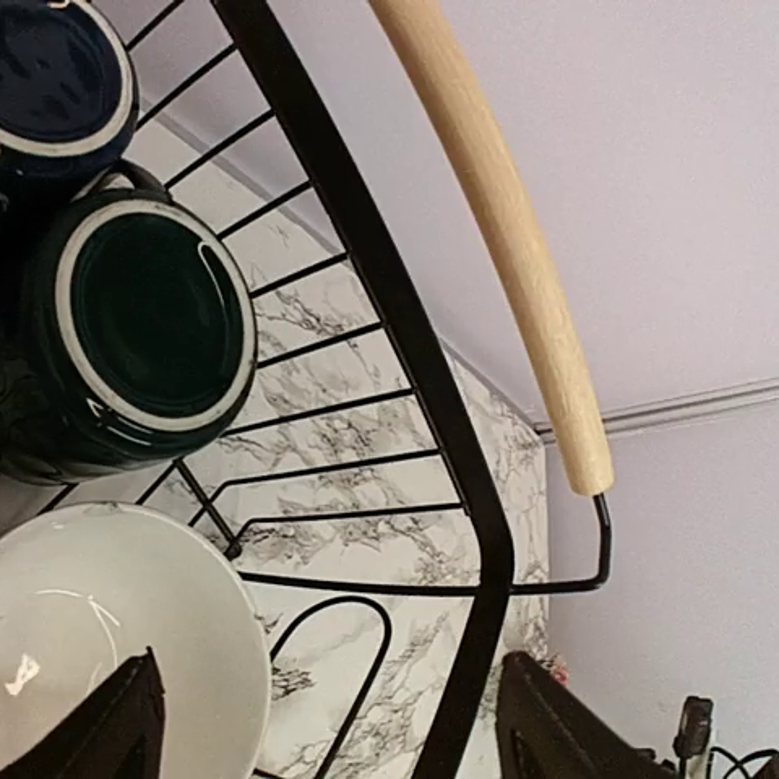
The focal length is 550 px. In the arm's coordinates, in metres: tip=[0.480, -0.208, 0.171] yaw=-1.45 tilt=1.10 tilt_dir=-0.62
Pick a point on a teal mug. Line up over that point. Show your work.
Teal mug: at (109, 361)
Going straight down, the gripper lands at: (11, 604)
Gap right in the picture ≈ -0.017 m (as if seen from straight overhead; perspective puts the point's pixel right of the landing spot)
Gap up in the picture ≈ 0.074 m
Picture right, in the arm's axes = (cos(yaw), sin(yaw)) = (cos(-1.45), sin(-1.45)) = (0.121, -0.993)
Picture up, in the arm's axes = (-sin(yaw), cos(yaw)) = (0.993, 0.121)
Move = gap right × picture right + gap up × picture up = -0.017 × (0.121, -0.993) + 0.074 × (0.993, 0.121) = (0.071, 0.026) m
New position = tip + move = (0.480, -0.208) + (0.071, 0.026) = (0.551, -0.182) m
Distance to move = √(0.071² + 0.026²) = 0.076 m
Lined up already (within 0.02 m)? 0.076 ≥ 0.02, so no
